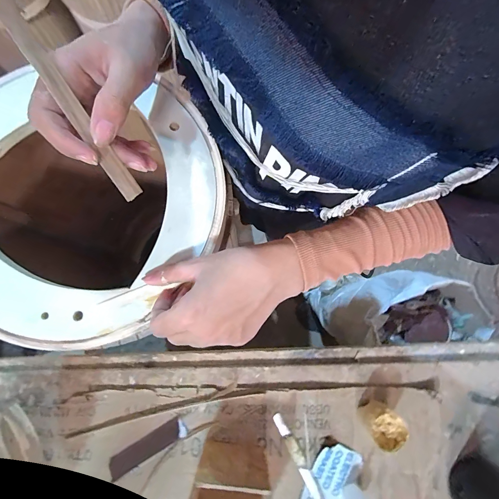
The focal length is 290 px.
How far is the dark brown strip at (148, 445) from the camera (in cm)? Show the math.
Endpoints: (109, 471), (179, 424)
Physical span ~ 13.5 cm
Span in pixels = sqrt((179 - 109)**2 + (471 - 424)**2) = 84 px
Distance from the camera = focal length * physical span / span in pixels = 290 * 13.5 / 84 = 46.6 cm
